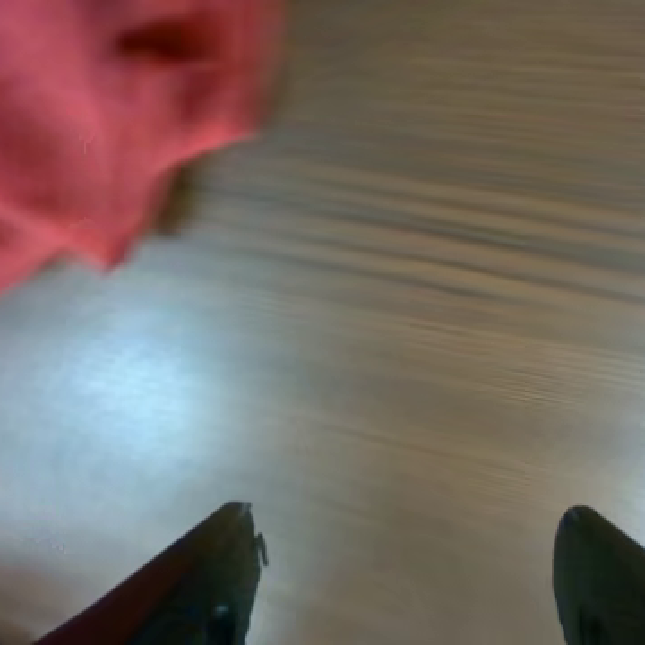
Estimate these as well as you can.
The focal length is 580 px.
1. Is the gripper more to the left than the fabric at 29,106 is?
a: Yes
b: No
b
2. How far in front of the tool tip does the fabric at 29,106 sit along the gripper's pointing direction, ignoring sideways offset?
a: 15.0 cm
b: 8.9 cm
a
